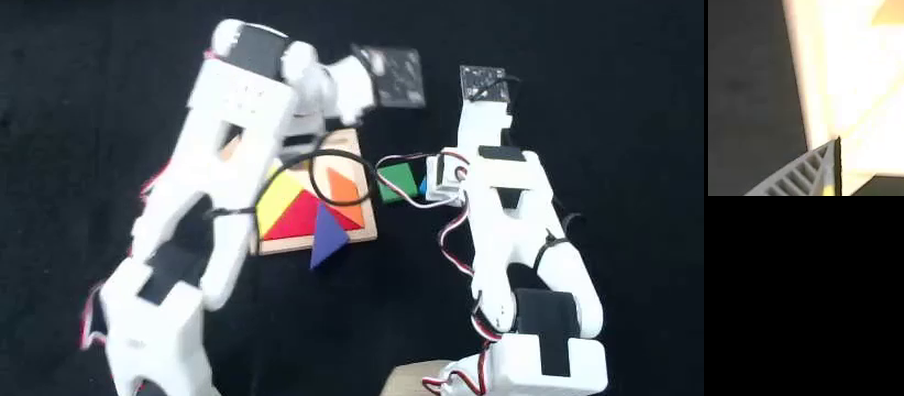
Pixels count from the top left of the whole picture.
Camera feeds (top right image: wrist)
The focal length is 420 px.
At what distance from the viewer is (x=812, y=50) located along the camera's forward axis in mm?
240

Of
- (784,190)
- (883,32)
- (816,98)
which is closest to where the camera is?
(784,190)

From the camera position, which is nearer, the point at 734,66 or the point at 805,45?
the point at 805,45

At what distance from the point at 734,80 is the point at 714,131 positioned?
0.043 m

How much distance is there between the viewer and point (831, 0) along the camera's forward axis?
0.736ft

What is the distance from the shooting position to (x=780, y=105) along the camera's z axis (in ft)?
0.870

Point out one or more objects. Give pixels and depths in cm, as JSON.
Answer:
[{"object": "square wooden tray", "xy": [796, 39], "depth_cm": 24.2}]

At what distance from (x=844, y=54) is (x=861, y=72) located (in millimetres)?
14

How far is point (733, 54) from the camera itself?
0.864ft

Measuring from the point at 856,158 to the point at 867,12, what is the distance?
0.089 m

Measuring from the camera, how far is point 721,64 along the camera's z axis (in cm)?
27.0

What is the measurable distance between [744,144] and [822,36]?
97mm

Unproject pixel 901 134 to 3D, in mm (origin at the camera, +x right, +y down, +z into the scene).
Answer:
(55, 21, 237)

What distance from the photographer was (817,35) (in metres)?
0.235

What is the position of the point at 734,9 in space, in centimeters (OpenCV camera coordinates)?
(-4.1, -5.1, 25.1)

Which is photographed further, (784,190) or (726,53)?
(726,53)

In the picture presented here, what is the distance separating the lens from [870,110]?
23.9cm

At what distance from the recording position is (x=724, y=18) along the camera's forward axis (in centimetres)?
25.6
